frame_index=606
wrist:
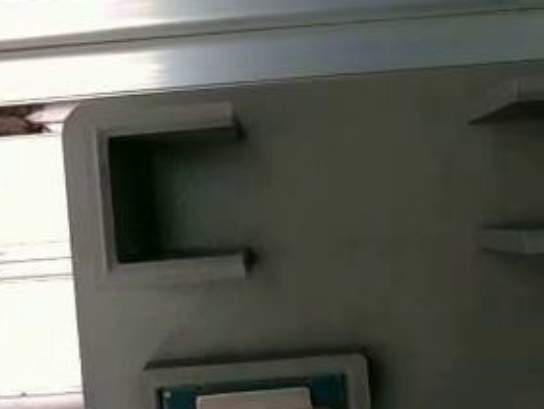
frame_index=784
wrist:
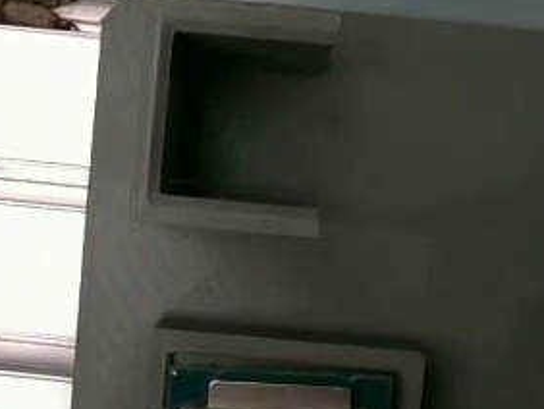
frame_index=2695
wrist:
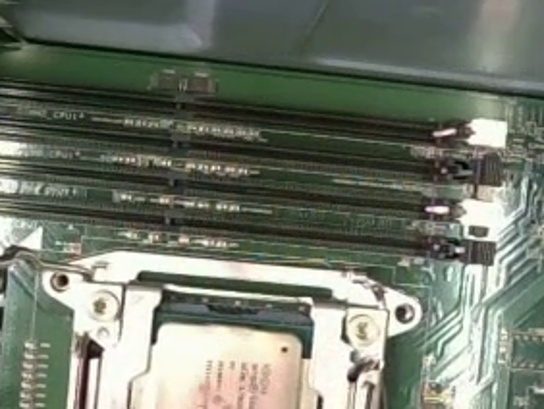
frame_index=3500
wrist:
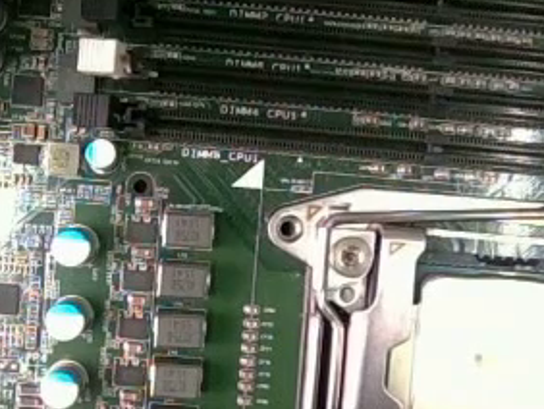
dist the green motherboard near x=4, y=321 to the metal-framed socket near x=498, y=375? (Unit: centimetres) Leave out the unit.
10.5
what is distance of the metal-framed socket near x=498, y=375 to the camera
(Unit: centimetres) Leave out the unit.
16.2
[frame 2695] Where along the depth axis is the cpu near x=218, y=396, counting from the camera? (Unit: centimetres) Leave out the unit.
20.2
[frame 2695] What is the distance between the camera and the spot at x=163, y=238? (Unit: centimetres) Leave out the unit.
20.8
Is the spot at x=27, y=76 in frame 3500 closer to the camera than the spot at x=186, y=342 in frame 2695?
Yes
